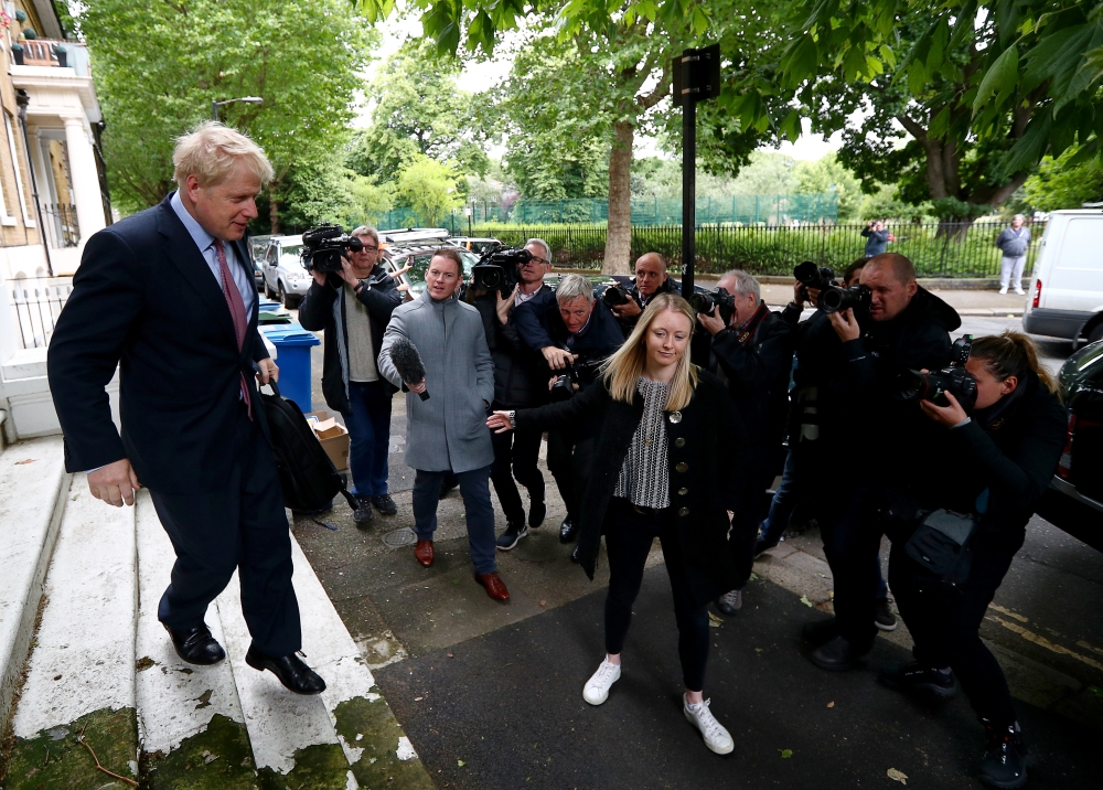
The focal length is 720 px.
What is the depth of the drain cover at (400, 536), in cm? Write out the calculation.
Endpoints: (383, 542), (415, 534)
Physical size ≈ 21.8 cm
Size in the image = √((415 − 383)² + (542 − 534)²) = 33 px
Distance = focal length × physical size / size in the image = 720 × 21.8 / 33 = 475.6 cm
